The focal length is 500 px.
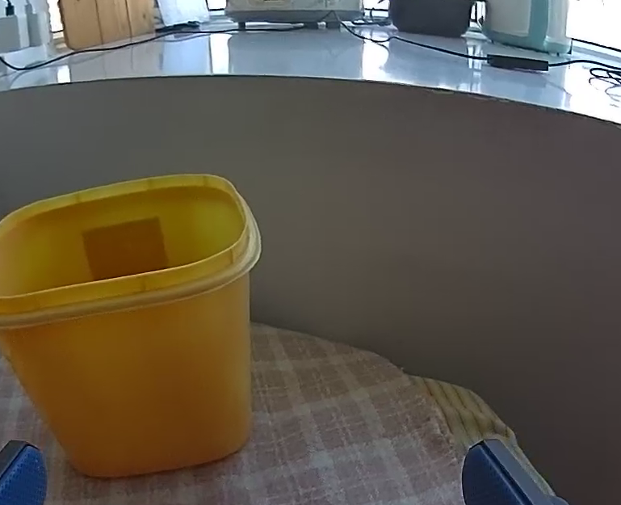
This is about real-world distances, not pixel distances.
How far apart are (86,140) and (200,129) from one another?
12.0cm

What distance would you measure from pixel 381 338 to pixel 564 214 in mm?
184

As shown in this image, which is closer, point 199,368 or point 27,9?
point 199,368

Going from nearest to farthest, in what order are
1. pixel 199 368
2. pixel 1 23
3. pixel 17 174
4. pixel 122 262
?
pixel 199 368, pixel 122 262, pixel 17 174, pixel 1 23

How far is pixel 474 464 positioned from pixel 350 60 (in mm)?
391

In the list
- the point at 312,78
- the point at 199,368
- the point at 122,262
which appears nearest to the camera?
the point at 199,368

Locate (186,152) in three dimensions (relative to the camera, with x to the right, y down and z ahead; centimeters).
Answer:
(-9.9, -8.3, 39.2)

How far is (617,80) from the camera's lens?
514mm

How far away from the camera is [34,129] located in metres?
0.422

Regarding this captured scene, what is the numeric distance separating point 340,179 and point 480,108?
11.6 centimetres

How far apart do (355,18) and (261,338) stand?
667 mm

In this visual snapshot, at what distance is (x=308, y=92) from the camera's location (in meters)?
0.346

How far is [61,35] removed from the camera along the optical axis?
71.8cm

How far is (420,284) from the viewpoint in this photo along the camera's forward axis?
38.7 centimetres

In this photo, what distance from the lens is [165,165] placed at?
0.403 metres

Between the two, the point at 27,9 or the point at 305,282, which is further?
the point at 27,9

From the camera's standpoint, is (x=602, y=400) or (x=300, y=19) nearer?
(x=602, y=400)

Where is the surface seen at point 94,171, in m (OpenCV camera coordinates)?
(-0.197, -0.078, 0.426)

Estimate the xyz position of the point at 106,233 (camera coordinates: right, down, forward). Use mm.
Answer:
(-123, -13, 285)

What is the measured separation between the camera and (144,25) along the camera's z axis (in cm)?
89.0

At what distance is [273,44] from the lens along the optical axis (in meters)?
0.547

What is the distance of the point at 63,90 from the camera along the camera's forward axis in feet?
1.300

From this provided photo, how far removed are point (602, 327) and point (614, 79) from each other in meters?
0.354
